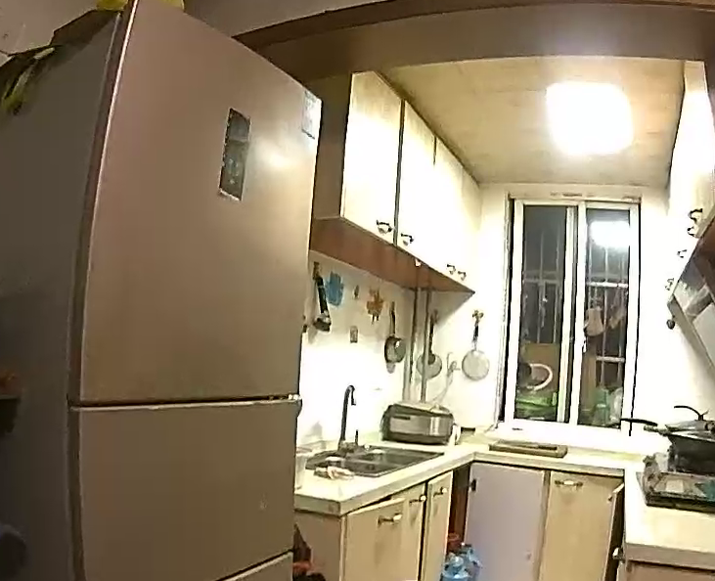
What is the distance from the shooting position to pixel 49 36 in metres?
1.392

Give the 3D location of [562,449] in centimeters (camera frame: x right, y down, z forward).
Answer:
(109.4, 80.9, 298.6)

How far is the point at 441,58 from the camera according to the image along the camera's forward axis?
165.5 centimetres

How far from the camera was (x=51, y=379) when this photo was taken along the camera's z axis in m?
0.873

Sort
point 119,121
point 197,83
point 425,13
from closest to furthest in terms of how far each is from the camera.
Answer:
point 119,121, point 197,83, point 425,13

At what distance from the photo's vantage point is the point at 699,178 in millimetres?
1604

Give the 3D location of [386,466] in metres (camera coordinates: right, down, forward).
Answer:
(0.115, 0.683, 2.282)

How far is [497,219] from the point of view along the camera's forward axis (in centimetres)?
354.2

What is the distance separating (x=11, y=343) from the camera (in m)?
0.965

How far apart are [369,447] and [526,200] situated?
1803 millimetres

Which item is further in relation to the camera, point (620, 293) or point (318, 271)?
point (620, 293)

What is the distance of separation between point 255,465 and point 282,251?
1.439 ft

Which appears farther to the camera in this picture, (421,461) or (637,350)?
(637,350)

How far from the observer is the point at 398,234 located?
2402mm

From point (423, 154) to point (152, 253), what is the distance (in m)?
1.916

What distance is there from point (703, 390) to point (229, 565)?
8.914 ft

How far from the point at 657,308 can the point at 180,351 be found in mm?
2893

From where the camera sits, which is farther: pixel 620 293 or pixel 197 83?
pixel 620 293

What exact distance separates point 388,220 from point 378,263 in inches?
19.72

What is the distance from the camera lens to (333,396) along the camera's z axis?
8.926 feet

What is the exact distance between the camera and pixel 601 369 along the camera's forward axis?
327.1 cm

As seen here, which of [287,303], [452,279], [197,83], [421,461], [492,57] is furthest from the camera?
[452,279]

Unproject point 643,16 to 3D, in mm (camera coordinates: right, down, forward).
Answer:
(662, -712, 1247)
